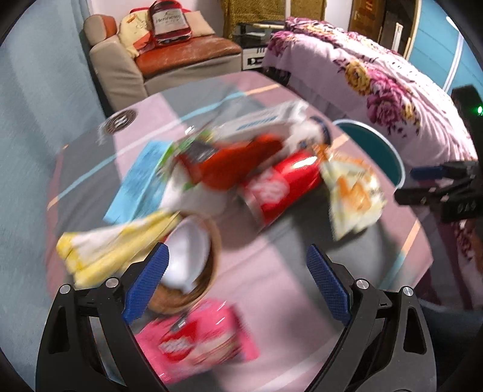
[request] Jaw opening for the red cola can in m?
[reply] 0.041
